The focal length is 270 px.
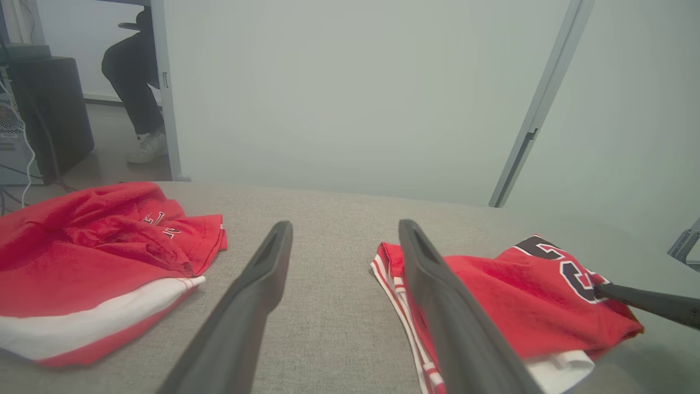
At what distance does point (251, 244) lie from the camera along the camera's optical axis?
1.026 ft

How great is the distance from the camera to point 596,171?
88.8 cm

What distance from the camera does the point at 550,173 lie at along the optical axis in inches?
34.52

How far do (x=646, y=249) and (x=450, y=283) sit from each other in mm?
668

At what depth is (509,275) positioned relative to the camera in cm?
25.0

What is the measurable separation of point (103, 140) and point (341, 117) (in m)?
1.826

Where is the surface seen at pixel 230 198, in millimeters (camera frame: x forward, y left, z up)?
(415, 185, 17)

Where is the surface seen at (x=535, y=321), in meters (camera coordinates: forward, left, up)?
(0.229, -0.161, -0.097)

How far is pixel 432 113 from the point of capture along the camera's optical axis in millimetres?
751

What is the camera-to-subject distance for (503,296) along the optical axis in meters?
0.233

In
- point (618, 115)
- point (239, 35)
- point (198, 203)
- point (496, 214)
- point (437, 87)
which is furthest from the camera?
point (618, 115)

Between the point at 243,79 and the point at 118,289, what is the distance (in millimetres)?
610

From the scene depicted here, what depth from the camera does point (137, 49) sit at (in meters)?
1.213

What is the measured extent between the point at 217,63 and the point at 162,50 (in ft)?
0.404

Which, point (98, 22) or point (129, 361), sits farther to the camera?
point (98, 22)

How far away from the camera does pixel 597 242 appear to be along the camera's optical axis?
1.528 feet

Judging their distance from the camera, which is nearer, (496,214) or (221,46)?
(496,214)

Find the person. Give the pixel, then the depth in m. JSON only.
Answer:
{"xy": [134, 87], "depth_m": 1.267}
